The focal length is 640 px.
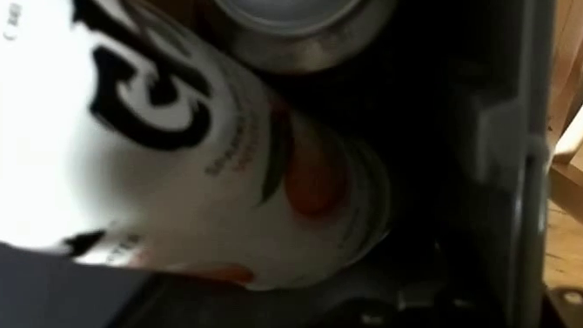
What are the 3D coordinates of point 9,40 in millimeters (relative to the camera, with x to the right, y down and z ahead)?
(-43, -19, 105)

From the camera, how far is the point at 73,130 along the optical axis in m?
0.12

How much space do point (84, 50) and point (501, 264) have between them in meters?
0.08

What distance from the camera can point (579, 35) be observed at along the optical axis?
0.44m

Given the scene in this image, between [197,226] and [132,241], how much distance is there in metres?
0.02

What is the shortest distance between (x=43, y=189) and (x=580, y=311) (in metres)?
0.10

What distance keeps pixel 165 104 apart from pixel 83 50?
2.0 centimetres

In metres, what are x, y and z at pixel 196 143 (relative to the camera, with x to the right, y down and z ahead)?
(-0.020, -0.004, 0.138)

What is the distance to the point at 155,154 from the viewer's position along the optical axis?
13.1 cm

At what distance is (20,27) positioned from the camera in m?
0.11

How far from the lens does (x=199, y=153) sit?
140mm

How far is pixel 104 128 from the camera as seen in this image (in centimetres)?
12.1

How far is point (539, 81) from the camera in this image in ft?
0.33

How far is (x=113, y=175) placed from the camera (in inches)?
4.99

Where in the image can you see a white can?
(81,122)
